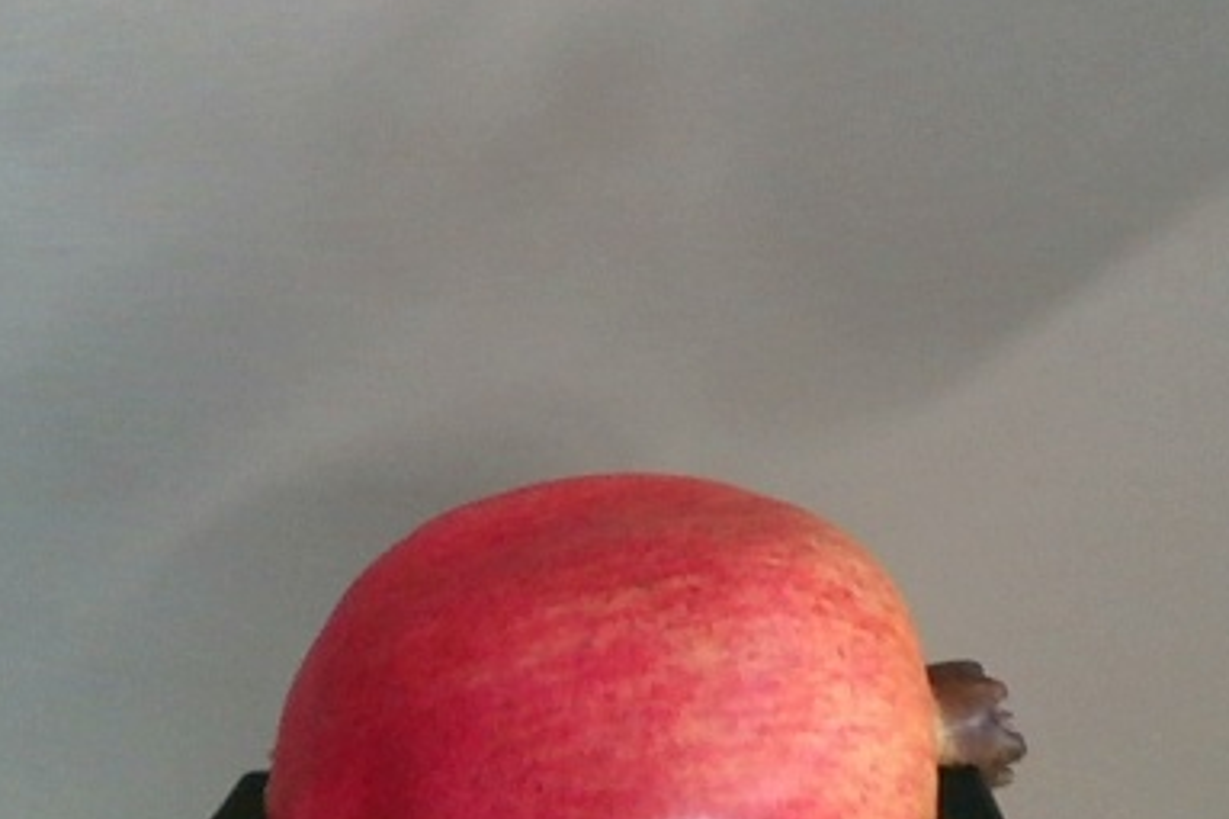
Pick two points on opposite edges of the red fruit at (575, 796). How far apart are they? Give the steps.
Actual size ≈ 7.0 cm
Edges: (271, 796), (932, 796)
Size in the image = 932 - 271 = 661 px
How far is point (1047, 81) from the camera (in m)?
0.239
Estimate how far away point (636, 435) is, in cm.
25.3
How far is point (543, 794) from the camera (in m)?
0.114
